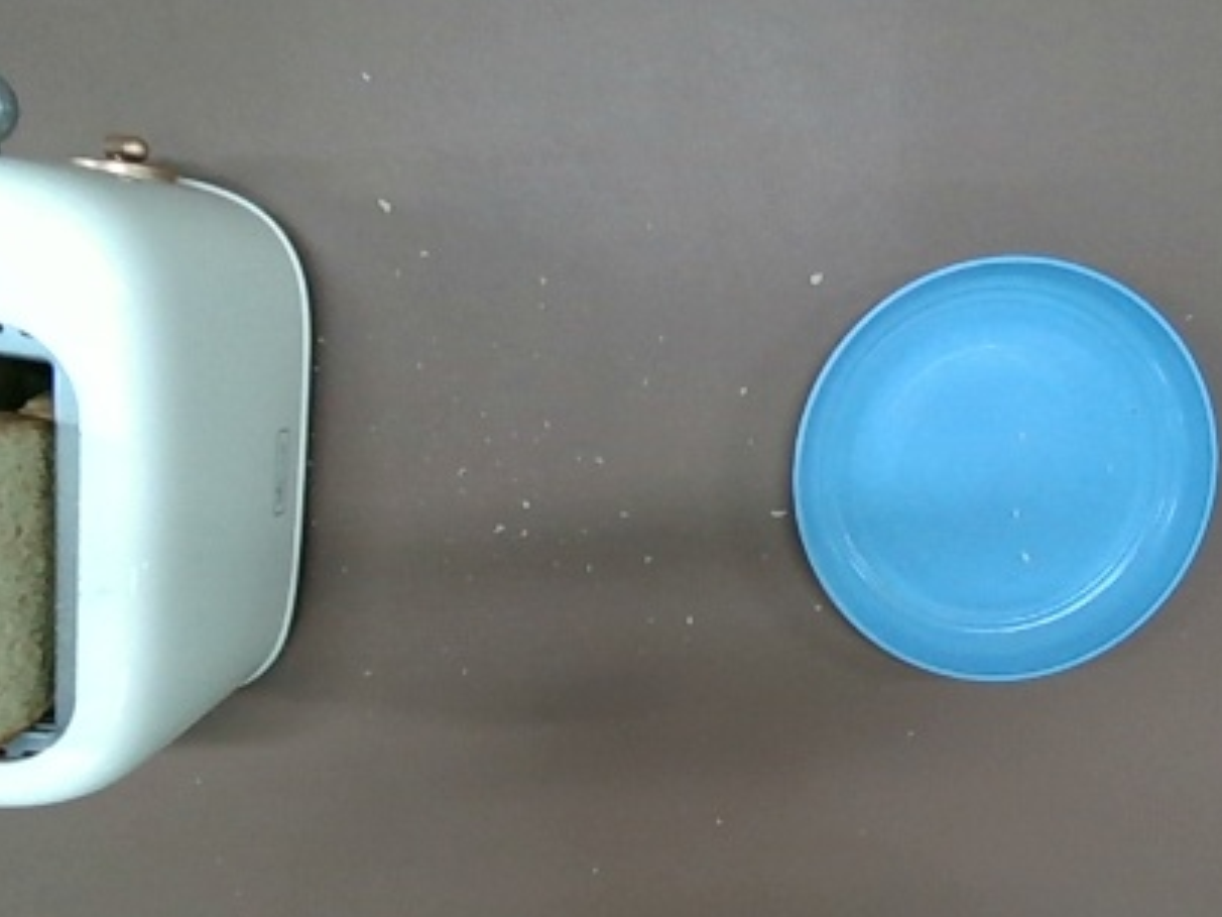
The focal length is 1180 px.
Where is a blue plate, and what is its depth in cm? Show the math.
Position in the image: (1005, 461)
Edges: (1005, 258), (1005, 679)
Size in pixels = 679 − 258 = 421 px
True size ≈ 19.9 cm
Distance from the camera = focal length × true size / size in pixels = 1180 × 19.9 / 421 = 55.8 cm
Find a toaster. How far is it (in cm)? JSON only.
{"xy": [110, 285], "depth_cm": 37.4}
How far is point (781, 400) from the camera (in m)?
0.55
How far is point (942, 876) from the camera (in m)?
0.61
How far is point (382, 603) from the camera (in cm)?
56.3
